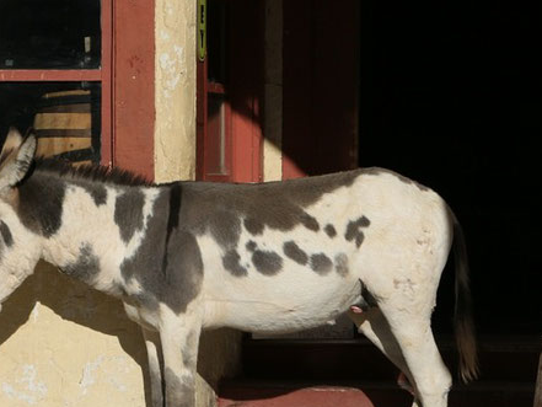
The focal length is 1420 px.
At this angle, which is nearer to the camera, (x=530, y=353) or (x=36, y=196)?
(x=36, y=196)

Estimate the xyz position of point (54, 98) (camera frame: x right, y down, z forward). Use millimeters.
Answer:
(-1077, -521, 7065)

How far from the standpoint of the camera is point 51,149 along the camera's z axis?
710 cm

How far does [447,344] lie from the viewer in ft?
26.9

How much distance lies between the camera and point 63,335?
6972 mm

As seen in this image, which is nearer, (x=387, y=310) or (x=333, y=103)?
(x=387, y=310)

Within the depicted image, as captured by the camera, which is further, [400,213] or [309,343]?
[309,343]

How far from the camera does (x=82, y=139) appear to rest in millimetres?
7072

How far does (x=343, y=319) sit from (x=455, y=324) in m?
1.31

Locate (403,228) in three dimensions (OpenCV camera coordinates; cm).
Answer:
(60, 11, 651)

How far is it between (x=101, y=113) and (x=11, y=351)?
125cm

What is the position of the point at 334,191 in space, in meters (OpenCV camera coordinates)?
(0.29, -0.06, 6.59)

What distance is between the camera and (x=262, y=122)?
8.29m

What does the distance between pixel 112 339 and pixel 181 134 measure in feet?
3.50

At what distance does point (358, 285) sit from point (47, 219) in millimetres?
1464

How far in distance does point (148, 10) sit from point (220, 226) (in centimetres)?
121

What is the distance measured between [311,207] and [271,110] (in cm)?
186

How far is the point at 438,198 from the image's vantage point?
6.68m

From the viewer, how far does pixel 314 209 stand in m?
6.55

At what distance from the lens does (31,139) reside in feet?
20.8

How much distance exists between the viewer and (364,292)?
6.61m
